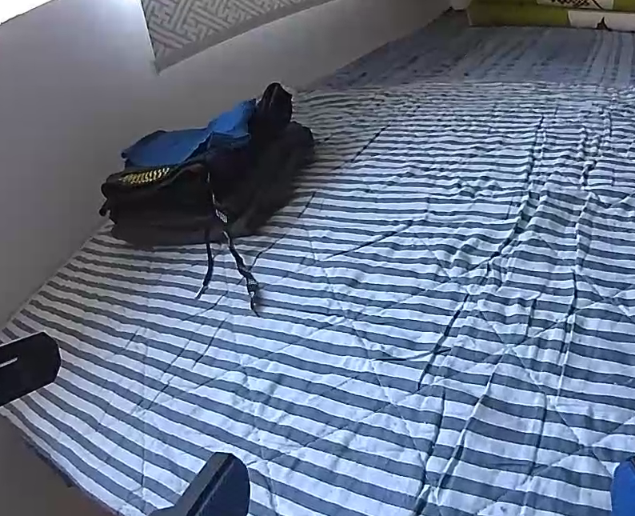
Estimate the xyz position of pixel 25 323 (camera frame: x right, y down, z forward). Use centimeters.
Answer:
(-42.4, 7.6, 61.4)

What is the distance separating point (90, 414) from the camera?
16.36 inches

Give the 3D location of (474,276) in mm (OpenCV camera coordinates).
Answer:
(131, 15, 398)

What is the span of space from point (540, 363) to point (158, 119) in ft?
2.431

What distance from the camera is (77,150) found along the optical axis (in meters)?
0.705

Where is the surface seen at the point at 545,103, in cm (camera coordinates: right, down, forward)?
(33.7, -24.7, 67.8)

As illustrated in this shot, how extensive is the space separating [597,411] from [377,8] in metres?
1.322

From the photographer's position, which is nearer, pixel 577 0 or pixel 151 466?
pixel 151 466

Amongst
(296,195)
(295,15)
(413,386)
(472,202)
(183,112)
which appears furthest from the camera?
(295,15)

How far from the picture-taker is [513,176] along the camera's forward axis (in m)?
0.517

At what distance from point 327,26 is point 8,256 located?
887 mm

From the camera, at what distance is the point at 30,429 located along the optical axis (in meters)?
0.433

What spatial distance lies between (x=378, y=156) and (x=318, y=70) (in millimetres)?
593

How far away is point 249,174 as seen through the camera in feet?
1.932

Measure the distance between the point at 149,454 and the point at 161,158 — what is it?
432mm

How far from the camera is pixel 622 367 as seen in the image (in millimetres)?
278

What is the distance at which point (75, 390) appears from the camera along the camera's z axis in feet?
1.489

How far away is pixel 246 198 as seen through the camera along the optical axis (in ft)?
1.887

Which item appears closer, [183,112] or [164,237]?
[164,237]

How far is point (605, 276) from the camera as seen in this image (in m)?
0.351

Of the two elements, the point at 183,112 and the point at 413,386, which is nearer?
the point at 413,386

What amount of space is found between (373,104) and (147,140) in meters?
0.392

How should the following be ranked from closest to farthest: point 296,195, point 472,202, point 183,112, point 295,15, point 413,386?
1. point 413,386
2. point 472,202
3. point 296,195
4. point 183,112
5. point 295,15
